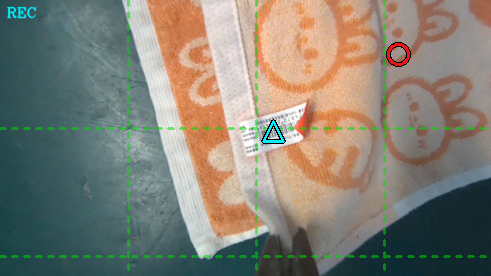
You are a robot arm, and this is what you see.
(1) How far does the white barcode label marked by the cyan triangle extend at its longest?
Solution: Around 3.2 centimetres.
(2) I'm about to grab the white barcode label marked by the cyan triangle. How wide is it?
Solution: Around 1.6 centimetres.
